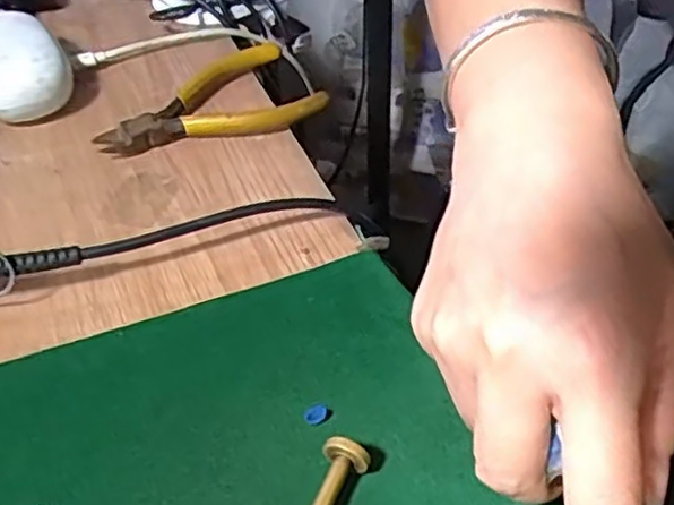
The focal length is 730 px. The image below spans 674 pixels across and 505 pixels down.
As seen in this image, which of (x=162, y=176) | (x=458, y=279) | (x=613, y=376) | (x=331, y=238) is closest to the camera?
(x=613, y=376)

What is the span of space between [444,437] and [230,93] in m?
0.257

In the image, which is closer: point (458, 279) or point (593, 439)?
point (593, 439)

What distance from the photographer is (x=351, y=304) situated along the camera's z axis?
0.980 feet

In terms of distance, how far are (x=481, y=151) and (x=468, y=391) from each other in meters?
0.072

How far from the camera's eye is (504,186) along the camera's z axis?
0.208 metres

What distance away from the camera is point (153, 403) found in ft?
0.883

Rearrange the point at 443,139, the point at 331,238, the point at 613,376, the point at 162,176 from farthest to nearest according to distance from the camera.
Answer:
the point at 443,139 > the point at 162,176 > the point at 331,238 > the point at 613,376

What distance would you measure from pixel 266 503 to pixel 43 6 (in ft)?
1.410

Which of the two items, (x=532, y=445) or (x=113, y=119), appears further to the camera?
(x=113, y=119)

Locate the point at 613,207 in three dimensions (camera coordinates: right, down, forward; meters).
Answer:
(0.073, -0.012, 0.191)

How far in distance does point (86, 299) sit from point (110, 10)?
28.9 cm

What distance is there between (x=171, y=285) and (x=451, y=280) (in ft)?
0.503

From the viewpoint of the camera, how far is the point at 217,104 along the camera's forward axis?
423mm

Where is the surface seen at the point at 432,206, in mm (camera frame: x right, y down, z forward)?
(198, -95, 1506)

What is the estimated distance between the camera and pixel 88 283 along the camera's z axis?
0.319 meters

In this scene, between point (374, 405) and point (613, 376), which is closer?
point (613, 376)

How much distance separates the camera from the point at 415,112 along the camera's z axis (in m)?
1.464

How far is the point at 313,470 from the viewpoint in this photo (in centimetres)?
24.5

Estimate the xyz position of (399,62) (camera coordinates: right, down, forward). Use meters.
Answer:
(0.122, -0.367, 1.420)

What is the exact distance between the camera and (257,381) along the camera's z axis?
0.273 metres

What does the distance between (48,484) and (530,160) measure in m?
0.189

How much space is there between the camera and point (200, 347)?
0.942ft
